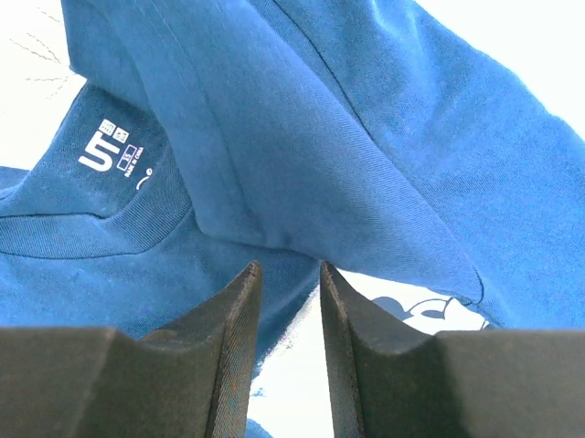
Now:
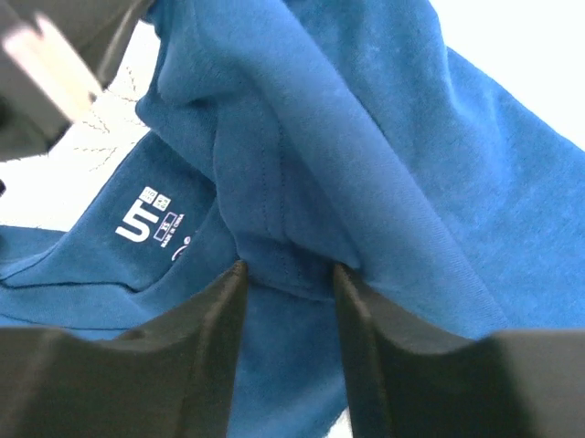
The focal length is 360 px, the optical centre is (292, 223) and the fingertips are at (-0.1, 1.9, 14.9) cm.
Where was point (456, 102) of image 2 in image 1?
[380, 19]
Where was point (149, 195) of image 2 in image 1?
[108, 127]
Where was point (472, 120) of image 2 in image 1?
[395, 36]
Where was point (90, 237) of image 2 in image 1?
[55, 168]
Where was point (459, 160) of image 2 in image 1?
[387, 73]
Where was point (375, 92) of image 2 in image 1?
[309, 14]
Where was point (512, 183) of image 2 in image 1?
[437, 97]
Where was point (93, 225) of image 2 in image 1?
[56, 158]
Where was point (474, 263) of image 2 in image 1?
[408, 168]
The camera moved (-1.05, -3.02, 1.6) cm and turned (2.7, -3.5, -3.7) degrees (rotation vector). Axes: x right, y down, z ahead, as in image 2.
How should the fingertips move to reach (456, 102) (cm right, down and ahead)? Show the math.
In image 1: (380, 19)
Lens distortion: small
With the camera's turn undone = (380, 19) rotated by (-2.7, 3.5, 3.7) degrees = (414, 44)
Disparity in y = 44 − 102 = -58 px
Pixels from centre = 44 − 223 = -179 px
Depth = (focal length × move down − pixels from centre × move ahead) ÷ disparity = (360 × (-3.02) − (-179) × 1.6) ÷ (-58) = (-1087.2 − (-286.4)) ÷ (-58) = -800.8 ÷ (-58) = 13.8 cm
Right of the camera = (x − centre x) × depth ÷ focal length = (456 − 292) × 13.8 ÷ 360 = 6.3 cm
Down from the camera = (y − centre y) × depth ÷ focal length = (102 − 223) × 13.8 ÷ 360 = -4.6 cm
Offset = (right, down, depth) − fingertips = (6.3, -4.6, 13.8) − (-0.1, 1.9, 14.9) = (6.4, -6.5, -1.1) cm
Would closing now pinch that exact spot? no
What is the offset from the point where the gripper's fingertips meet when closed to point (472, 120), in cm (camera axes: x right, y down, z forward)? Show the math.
In image 1: (395, 36)
Lens distortion: small
With the camera's turn undone = (395, 36) rotated by (-2.7, 3.5, 3.7) degrees = (428, 61)
Disparity in y = 61 − 120 = -59 px
Pixels from centre = 61 − 223 = -162 px
Depth = (focal length × move down − pixels from centre × move ahead) ÷ disparity = (360 × (-3.02) − (-162) × 1.6) ÷ (-59) = (-1087.2 − (-259.2)) ÷ (-59) = -828 ÷ (-59) = 14.0 cm
Right of the camera = (x − centre x) × depth ÷ focal length = (472 − 292) × 14.0 ÷ 360 = 7.0 cm
Down from the camera = (y − centre y) × depth ÷ focal length = (120 − 223) × 14.0 ÷ 360 = -4.0 cm
Offset = (right, down, depth) − fingertips = (7.0, -4.0, 14.0) − (-0.1, 1.9, 14.9) = (7.1, -5.9, -0.9) cm
Would closing now pinch that exact spot? no
